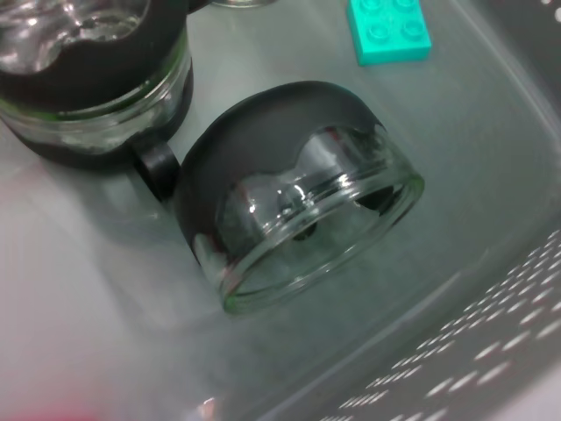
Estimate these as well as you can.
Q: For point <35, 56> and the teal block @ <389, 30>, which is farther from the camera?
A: the teal block @ <389, 30>
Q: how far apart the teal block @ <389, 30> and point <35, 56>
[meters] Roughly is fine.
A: approximately 0.15 m
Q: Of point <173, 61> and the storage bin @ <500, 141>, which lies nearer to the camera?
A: point <173, 61>
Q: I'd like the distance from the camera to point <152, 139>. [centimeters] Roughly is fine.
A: approximately 18 cm
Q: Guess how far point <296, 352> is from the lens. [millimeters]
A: approximately 194 mm
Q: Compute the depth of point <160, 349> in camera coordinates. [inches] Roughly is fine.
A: approximately 8 in
